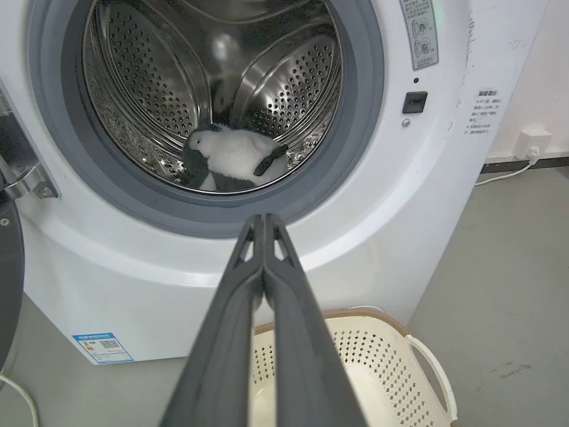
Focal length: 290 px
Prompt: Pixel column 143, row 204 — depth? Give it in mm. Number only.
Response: 341

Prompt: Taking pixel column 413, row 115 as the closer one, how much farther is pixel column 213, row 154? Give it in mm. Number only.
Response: 224

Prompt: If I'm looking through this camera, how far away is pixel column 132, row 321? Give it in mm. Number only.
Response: 451

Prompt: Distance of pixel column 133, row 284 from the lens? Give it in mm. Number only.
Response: 397

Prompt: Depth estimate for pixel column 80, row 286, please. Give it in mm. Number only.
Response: 386

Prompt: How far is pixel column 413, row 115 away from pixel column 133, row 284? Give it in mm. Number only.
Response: 416

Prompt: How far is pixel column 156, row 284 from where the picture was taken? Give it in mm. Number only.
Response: 402

